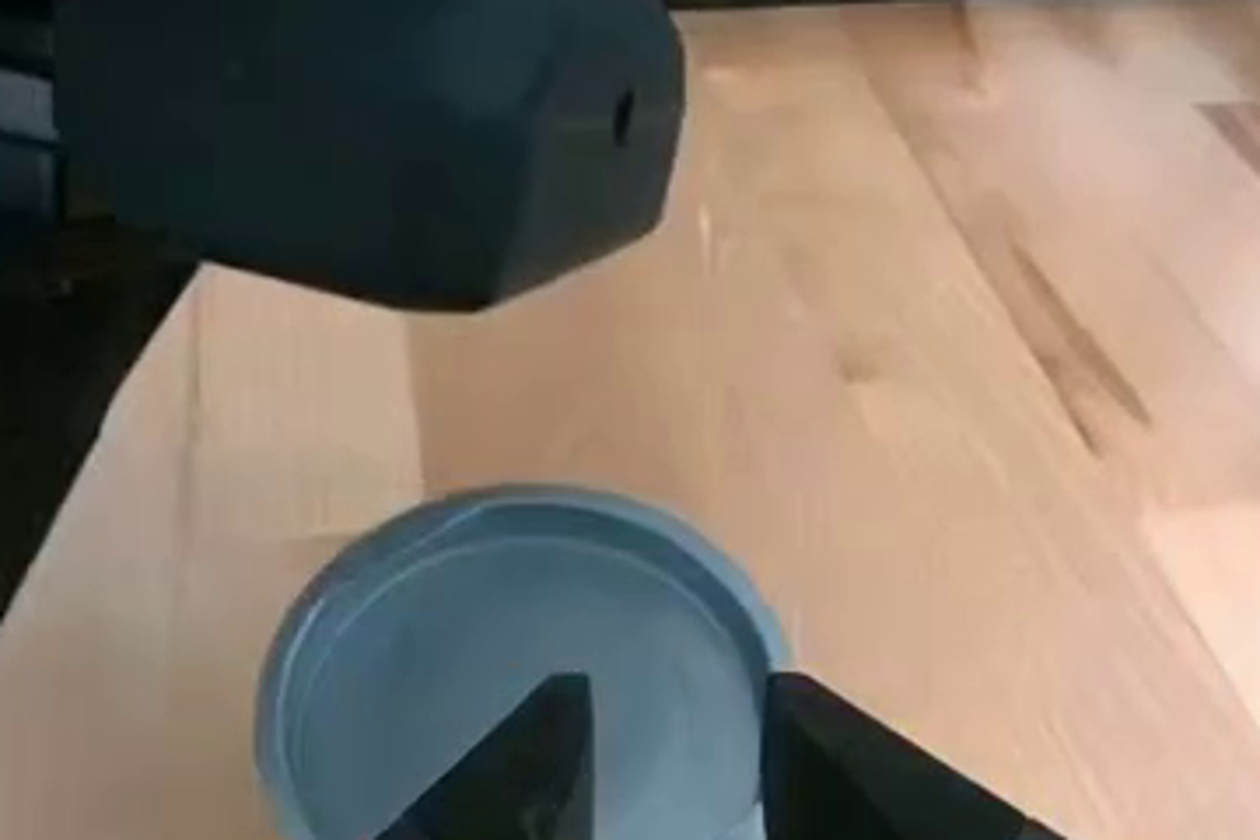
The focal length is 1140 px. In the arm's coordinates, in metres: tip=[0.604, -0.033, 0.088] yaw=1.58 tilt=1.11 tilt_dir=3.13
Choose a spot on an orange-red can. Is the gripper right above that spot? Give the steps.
Orange-red can: pixel (488, 666)
Spot straight below the gripper: (657, 798)
Error right in the image ≈ -0.019 m
Error up in the image ≈ 0.016 m
Image right, in the arm's axes = (cos(yaw), sin(yaw)) = (cos(1.58), sin(1.58)) = (-0.009, 1.000)
Image up, in the arm's axes = (-sin(yaw), cos(yaw)) = (-1.000, -0.009)
Move = error right * image right + error up * image up = -0.019 * (-0.009, 1.000) + 0.016 * (-1.000, -0.009) = (-0.016, -0.019) m
Goal = tip + move = (0.604, -0.033) + (-0.016, -0.019) = (0.588, -0.052) m
Length of the move = sqrt((-0.016)^2 + (-0.019)^2) = 0.025 m
Lined up (within 0.02 m)? 0.025 >= 0.02, so no
